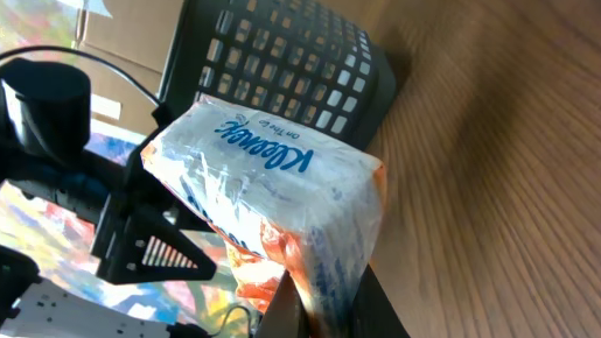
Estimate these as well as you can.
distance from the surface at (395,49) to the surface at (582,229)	45.1 cm
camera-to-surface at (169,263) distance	31.3 cm
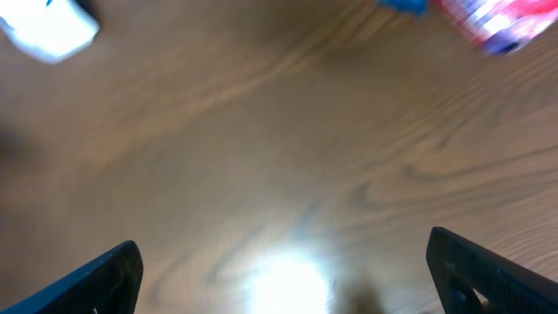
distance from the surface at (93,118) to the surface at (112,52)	10.7 cm
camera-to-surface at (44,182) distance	44.6 cm
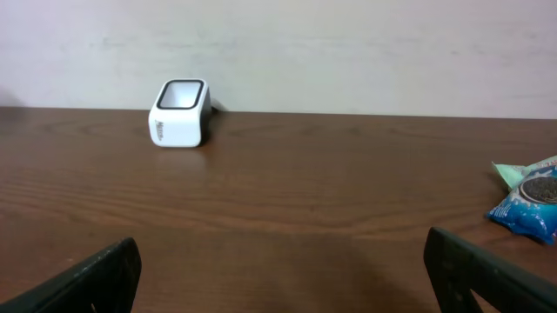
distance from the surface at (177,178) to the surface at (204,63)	25.4 cm
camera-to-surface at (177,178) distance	41.5 cm
